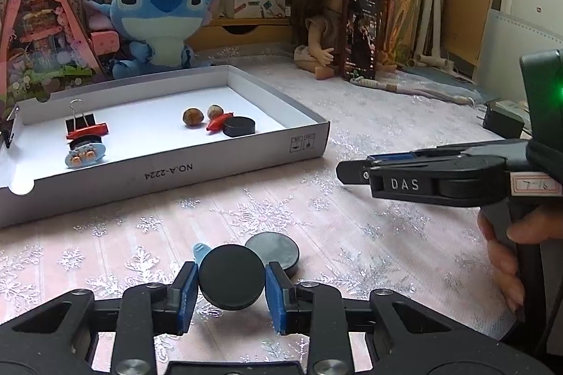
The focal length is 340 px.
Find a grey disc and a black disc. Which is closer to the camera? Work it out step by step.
Grey disc: pixel (274, 252), depth: about 19.5 cm
Black disc: pixel (233, 277), depth: about 14.9 cm
Compare the depths: 14.9 < 19.5
Closer: black disc
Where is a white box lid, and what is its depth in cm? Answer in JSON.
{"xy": [161, 173], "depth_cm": 24.7}
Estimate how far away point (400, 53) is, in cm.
73.4
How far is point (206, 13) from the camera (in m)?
0.484
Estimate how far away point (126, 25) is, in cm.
43.1
